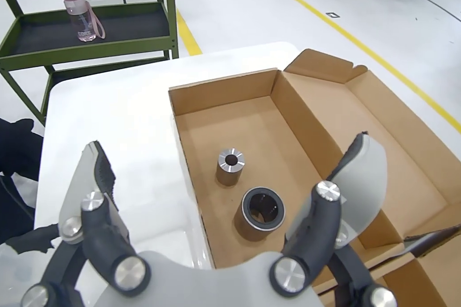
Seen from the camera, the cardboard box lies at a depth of 40.5 cm.
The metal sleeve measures 3.5 cm across.
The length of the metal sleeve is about 5.8 cm.
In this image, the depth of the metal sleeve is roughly 29.3 cm.
